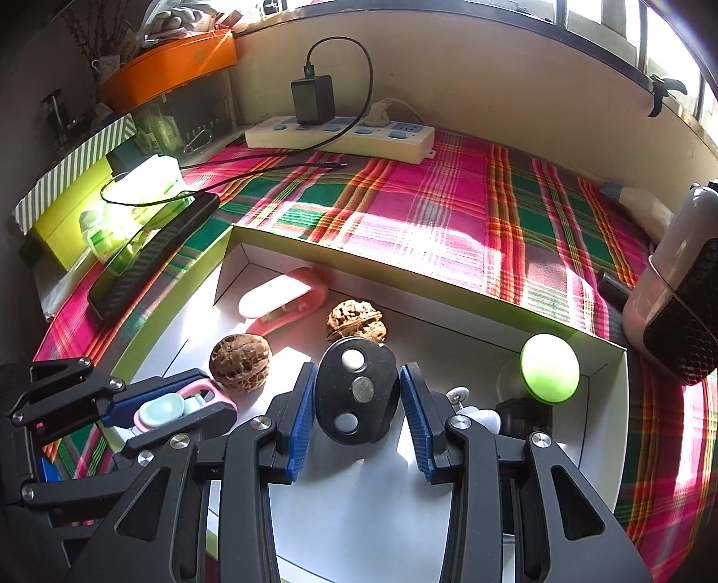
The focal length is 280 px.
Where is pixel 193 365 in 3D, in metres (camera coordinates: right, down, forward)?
(-0.095, 0.038, 0.137)

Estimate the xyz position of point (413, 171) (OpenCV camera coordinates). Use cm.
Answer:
(5.8, -13.2, 25.6)

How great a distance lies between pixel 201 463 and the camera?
0.202 ft

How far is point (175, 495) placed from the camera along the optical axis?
0.044 m

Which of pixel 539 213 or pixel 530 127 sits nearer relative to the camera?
pixel 539 213

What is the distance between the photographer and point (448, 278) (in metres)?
0.168

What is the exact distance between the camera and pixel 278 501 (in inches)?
3.82

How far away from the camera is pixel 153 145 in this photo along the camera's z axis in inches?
12.38

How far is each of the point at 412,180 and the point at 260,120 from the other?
14.77 inches

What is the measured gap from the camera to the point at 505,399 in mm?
116

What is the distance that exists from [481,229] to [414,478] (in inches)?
7.10

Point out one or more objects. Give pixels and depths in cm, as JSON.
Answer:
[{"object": "walnuts", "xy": [241, 363], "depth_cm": 11.4}]

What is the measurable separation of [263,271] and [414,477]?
0.151m

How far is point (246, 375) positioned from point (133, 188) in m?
0.264

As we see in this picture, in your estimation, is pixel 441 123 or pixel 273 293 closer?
pixel 273 293

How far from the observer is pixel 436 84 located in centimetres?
28.8

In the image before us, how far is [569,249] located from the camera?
0.608 feet

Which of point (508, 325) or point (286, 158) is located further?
point (286, 158)
